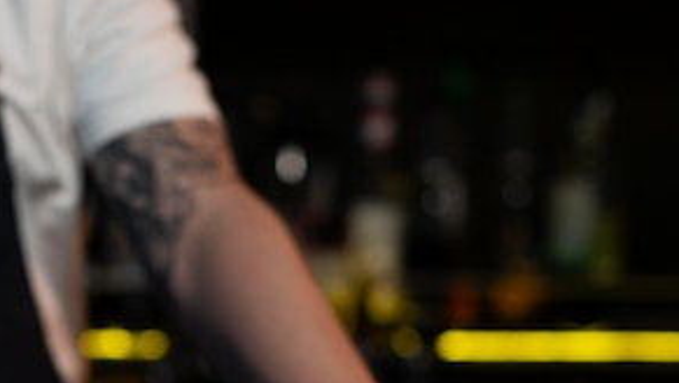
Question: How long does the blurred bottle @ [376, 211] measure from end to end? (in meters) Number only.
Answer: 0.25

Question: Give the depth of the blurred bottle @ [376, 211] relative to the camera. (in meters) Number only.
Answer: 2.62

